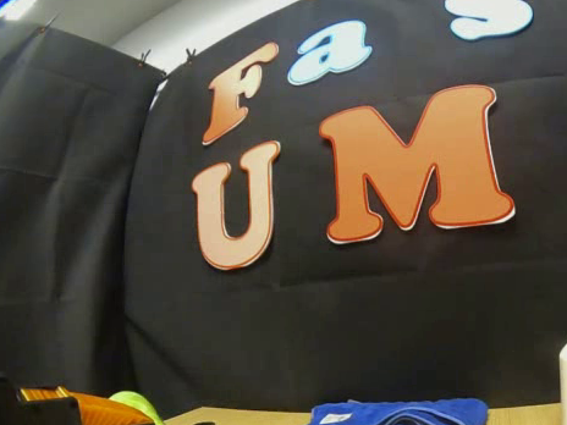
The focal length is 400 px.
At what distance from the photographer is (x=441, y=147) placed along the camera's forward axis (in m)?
0.71

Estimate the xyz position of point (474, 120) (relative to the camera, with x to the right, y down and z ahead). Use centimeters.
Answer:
(34.3, -22.0, 68.3)

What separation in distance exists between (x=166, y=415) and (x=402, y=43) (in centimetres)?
136.0

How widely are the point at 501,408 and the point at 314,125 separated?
2.700ft

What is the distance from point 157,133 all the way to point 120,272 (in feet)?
1.97

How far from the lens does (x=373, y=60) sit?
0.89 metres

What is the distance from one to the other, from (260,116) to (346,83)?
27.1cm

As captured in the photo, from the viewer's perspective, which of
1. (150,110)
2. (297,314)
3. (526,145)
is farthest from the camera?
(150,110)

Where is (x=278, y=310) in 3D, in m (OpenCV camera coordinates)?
(-0.017, 0.247, 0.872)

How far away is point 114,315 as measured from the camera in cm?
120.3

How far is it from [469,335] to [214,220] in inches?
28.98

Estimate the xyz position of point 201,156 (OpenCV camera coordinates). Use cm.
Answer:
(-27.1, -20.6, 122.6)

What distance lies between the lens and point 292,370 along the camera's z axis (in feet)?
2.69

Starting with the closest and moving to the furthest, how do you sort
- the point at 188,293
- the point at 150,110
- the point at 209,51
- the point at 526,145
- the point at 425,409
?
the point at 425,409 < the point at 526,145 < the point at 188,293 < the point at 209,51 < the point at 150,110

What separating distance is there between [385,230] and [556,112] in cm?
42.0

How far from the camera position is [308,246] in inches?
33.72

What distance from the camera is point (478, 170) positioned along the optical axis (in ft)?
2.15

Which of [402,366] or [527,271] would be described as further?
[402,366]

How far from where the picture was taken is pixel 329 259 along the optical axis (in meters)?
0.81

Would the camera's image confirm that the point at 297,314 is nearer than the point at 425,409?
No

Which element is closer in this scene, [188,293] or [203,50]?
[188,293]

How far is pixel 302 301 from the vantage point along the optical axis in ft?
2.74

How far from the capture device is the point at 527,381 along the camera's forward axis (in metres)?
0.53
